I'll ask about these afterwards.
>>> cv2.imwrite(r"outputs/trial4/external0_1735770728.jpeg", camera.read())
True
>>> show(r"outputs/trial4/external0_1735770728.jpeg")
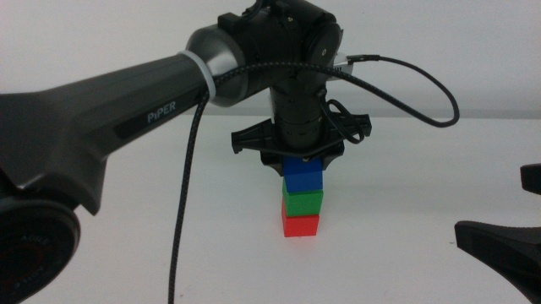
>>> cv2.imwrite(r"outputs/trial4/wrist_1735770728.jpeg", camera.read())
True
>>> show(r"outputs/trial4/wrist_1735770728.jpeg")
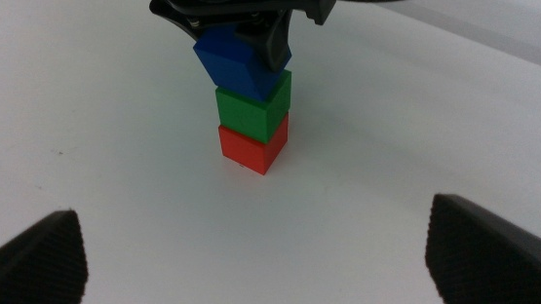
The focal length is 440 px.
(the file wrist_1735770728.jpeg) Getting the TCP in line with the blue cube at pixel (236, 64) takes 0.9 centimeters to the left and 0.8 centimeters up.
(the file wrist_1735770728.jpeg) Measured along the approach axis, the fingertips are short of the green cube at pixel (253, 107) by 25.1 centimeters.
